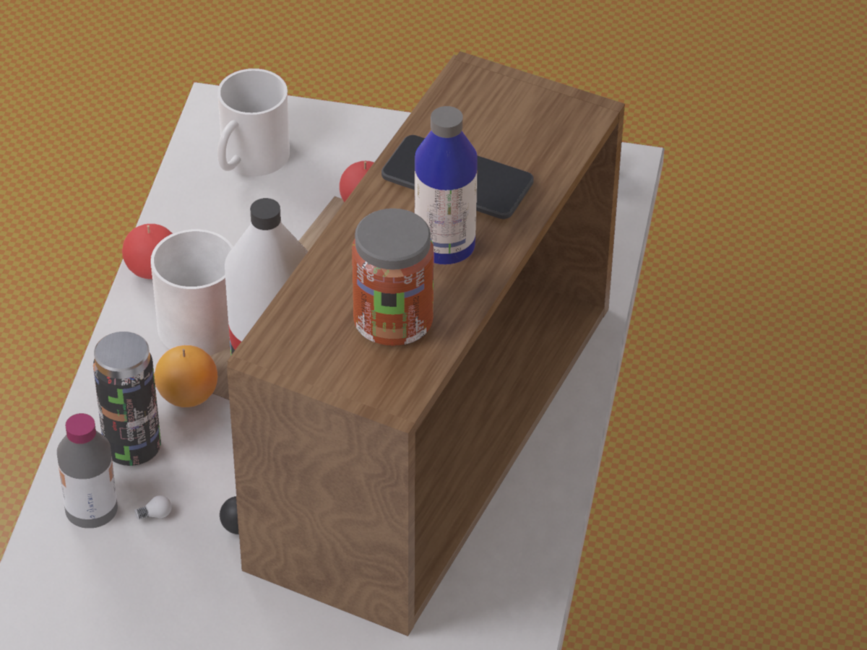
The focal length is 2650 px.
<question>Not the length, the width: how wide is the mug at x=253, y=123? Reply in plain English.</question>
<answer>A gripper closing on the mug at x=253, y=123 needs an opening of about 0.08 meters.</answer>
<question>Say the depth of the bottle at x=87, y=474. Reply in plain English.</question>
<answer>The estimated depth of the bottle at x=87, y=474 from the camera is 2.67 meters.</answer>
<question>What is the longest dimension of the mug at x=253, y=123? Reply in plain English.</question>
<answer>Along its longest axis, the mug at x=253, y=123 measures 0.12 meters.</answer>
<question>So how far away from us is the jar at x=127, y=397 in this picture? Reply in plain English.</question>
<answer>By my estimate, the jar at x=127, y=397 is 2.71 meters from the camera.</answer>
